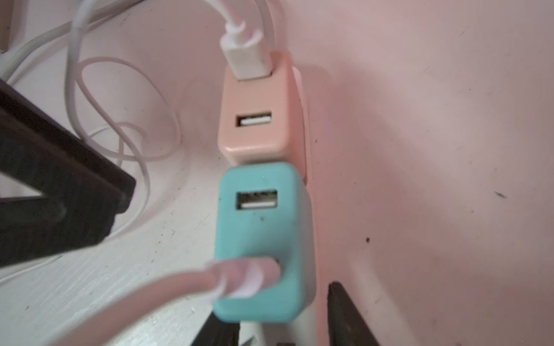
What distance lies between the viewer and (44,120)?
0.266ft

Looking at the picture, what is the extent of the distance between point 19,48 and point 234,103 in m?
0.33

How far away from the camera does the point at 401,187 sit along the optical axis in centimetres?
13.4

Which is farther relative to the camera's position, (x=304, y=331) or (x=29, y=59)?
(x=29, y=59)

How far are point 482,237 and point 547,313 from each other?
33 millimetres

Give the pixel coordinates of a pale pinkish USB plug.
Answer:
(245, 275)

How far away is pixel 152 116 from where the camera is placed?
0.19m

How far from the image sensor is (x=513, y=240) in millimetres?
115

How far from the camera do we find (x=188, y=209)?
161 mm

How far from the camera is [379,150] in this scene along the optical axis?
0.469 feet

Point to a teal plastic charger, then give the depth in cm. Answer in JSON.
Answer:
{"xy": [262, 239], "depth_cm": 7.8}

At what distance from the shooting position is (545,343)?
103 mm

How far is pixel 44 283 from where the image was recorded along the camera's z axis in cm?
16.9

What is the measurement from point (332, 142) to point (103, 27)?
0.835 ft

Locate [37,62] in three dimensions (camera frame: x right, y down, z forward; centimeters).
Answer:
(-23.7, -10.3, 25.1)

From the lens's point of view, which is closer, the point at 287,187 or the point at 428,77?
the point at 287,187

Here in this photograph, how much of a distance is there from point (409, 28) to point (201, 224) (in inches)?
7.22

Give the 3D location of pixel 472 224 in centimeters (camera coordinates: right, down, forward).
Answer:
(9.6, 2.3, 12.1)

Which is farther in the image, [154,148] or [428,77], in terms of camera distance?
[154,148]
